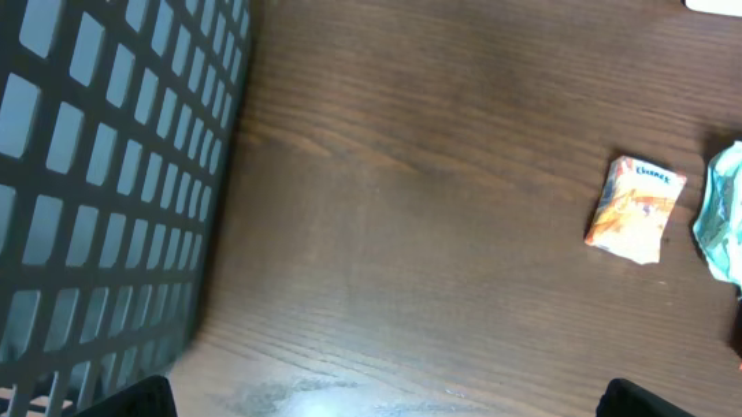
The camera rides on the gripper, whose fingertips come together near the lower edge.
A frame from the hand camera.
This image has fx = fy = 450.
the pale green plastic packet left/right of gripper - Right.
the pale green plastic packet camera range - 326 millimetres.
